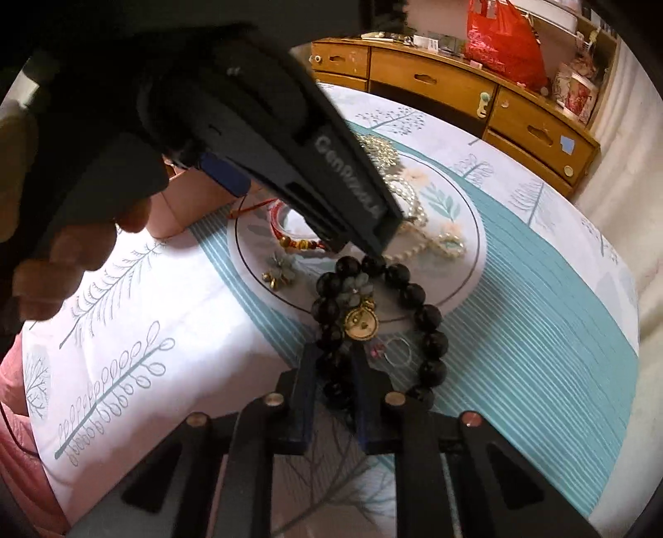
(1) Roughly how far is point (423,228) from point (169,371) in the actual scene (millimetres)?
Solution: 197
(2) Quick one: the printed cloth at pixel (124,331) or point (513,402), which is farther out from the camera?
Solution: printed cloth at pixel (124,331)
(3) distance point (507,236) and the pink box at pixel (178,214)
Use millimetres.
Solution: 269
